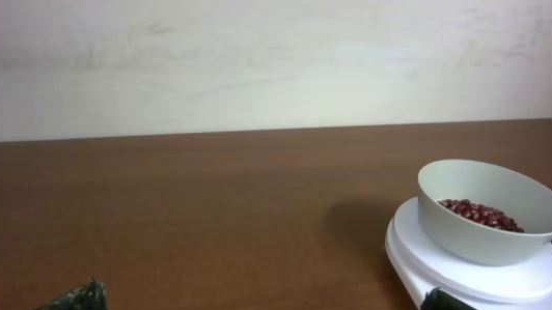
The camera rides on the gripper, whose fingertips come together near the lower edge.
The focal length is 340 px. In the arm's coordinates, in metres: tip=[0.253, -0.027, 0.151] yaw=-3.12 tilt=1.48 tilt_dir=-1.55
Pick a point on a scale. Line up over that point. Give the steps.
Scale: at (530, 294)
Where the gripper would land: below the image
Error right in the image: about 0.210 m
Error up in the image: about 0.119 m
Image right, in the arm's axes = (cos(yaw), sin(yaw)) = (cos(-3.12), sin(-3.12)) = (-1.000, -0.022)
Image up, in the arm's axes = (-sin(yaw), cos(yaw)) = (0.022, -1.000)
Move = error right * image right + error up * image up = 0.210 * (-1.000, -0.022) + 0.119 * (0.022, -1.000) = (-0.207, -0.124) m
Goal = tip + move = (0.253, -0.027) + (-0.207, -0.124) = (0.046, -0.151) m
Length of the move = sqrt((-0.207)^2 + (-0.124)^2) = 0.241 m
Lined up to begin with (within 0.02 m)? 0.241 >= 0.02, so no
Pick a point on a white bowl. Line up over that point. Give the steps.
White bowl: at (457, 179)
Where the gripper would land: below the image
Error right in the image: about 0.197 m
Error up in the image: about 0.241 m
Image right, in the arm's axes = (cos(yaw), sin(yaw)) = (cos(-3.12), sin(-3.12)) = (-1.000, -0.022)
Image up, in the arm's axes = (-sin(yaw), cos(yaw)) = (0.022, -1.000)
Move = error right * image right + error up * image up = 0.197 * (-1.000, -0.022) + 0.241 * (0.022, -1.000) = (-0.192, -0.245) m
Goal = tip + move = (0.253, -0.027) + (-0.192, -0.245) = (0.061, -0.272) m
Length of the move = sqrt((-0.192)^2 + (-0.245)^2) = 0.311 m
Lined up to begin with (within 0.02 m)? 0.311 >= 0.02, so no
